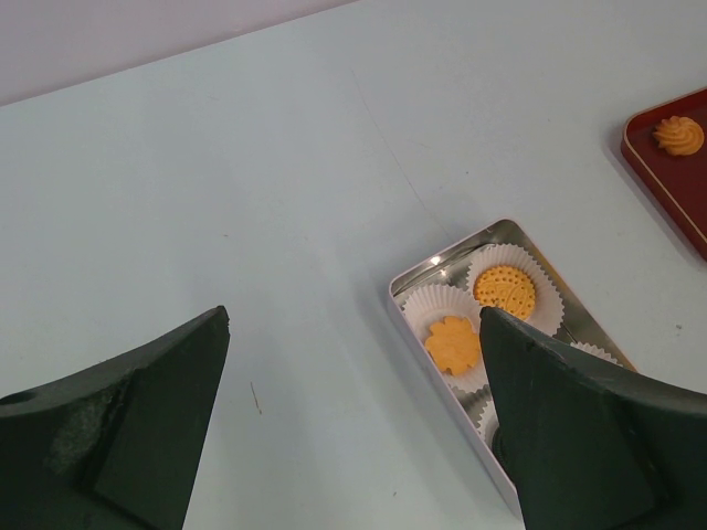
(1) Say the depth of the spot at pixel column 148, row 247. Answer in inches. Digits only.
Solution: 14.9
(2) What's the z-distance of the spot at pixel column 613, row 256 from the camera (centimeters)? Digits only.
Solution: 36.2
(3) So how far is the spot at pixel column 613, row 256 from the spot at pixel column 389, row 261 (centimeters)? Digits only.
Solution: 19.0
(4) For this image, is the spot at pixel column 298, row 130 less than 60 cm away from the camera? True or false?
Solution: true
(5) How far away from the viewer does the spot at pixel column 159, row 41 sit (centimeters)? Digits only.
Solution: 45.1
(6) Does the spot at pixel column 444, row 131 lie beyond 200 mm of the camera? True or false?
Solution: true
